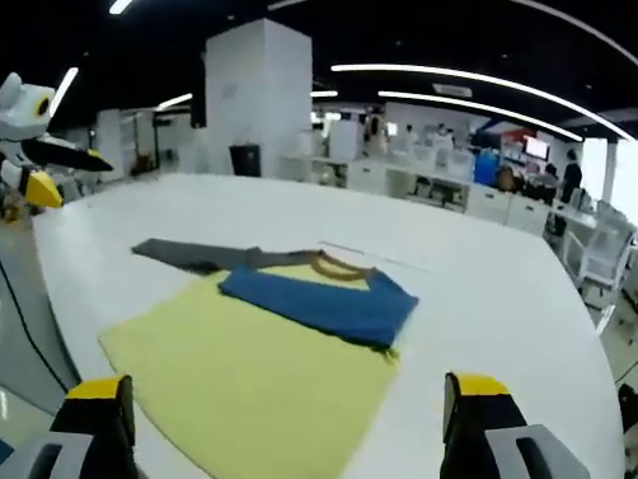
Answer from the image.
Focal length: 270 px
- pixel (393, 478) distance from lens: 16.5 cm.
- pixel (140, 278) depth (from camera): 45.2 cm.
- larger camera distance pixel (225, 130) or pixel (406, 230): Pixel (225, 130).
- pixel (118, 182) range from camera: 540.6 cm.
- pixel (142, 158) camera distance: 594.0 cm.
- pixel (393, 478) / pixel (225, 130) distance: 356.9 cm.
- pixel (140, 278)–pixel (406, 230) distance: 70.4 cm.
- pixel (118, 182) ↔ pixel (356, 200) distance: 691.0 cm.
